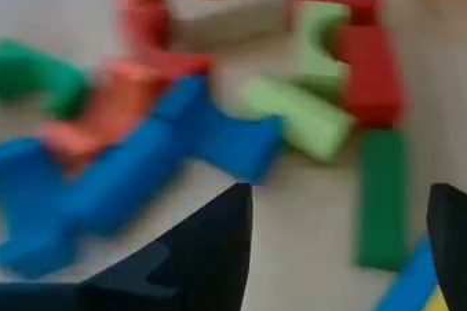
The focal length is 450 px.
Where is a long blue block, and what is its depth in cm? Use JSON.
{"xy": [14, 171], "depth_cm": 21.3}
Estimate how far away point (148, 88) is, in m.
0.241
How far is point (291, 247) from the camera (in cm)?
22.5
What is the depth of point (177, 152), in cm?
23.1
